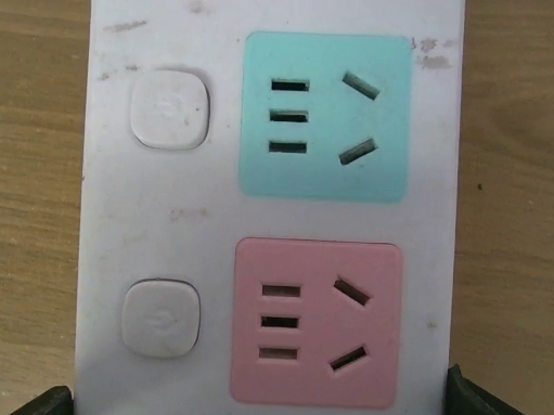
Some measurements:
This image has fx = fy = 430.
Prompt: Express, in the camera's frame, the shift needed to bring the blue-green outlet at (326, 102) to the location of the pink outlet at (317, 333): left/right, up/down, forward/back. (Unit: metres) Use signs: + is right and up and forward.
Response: [-0.002, -0.045, -0.001]

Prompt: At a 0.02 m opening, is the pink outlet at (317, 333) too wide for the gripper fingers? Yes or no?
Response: yes

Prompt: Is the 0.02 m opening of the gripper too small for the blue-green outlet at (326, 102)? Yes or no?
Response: yes

